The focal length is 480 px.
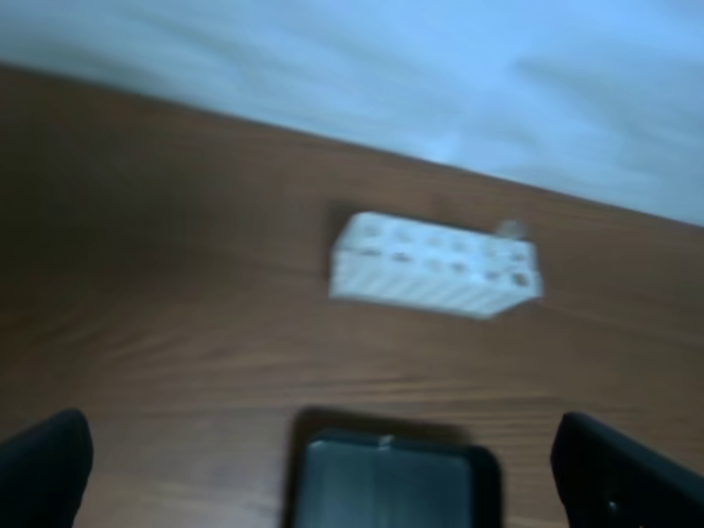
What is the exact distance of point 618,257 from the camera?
62.7 cm

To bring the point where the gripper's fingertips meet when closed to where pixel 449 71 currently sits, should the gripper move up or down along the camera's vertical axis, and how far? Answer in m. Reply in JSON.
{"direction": "up", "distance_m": 0.220}

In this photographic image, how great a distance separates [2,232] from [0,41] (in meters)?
0.196

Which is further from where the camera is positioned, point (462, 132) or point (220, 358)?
point (462, 132)

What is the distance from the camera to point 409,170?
1.894 feet

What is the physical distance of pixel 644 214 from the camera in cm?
66.9

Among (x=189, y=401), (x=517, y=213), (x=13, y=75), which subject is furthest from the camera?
(x=517, y=213)

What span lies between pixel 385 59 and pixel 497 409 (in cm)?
36.6

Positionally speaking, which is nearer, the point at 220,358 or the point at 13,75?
the point at 220,358

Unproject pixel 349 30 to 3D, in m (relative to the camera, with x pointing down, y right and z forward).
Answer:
(-0.207, -0.002, 0.421)

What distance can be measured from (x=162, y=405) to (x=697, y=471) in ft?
1.877

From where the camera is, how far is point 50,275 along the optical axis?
415mm

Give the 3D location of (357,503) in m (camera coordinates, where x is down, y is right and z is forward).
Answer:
(0.213, 0.004, 0.421)

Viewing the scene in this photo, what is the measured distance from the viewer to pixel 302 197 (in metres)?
0.522

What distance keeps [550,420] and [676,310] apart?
0.251m

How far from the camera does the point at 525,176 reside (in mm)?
608

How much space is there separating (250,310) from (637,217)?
53.3 centimetres

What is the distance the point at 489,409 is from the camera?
0.496 m

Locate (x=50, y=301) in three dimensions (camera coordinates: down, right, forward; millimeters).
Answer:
(34, -271, 407)

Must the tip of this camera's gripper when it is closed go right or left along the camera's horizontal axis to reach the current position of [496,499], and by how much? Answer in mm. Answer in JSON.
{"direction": "right", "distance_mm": 134}

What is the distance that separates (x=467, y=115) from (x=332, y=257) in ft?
0.681

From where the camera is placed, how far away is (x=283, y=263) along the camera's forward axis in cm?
48.8

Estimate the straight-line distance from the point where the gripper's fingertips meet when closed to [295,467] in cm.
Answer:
35.8

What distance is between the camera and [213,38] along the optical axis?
43.5 centimetres

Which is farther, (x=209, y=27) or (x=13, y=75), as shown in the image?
(x=13, y=75)

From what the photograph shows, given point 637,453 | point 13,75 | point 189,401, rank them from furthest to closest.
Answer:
point 13,75 → point 189,401 → point 637,453

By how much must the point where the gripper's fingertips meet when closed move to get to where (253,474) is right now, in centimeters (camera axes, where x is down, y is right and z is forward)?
(14.7, -8.0, 31.0)
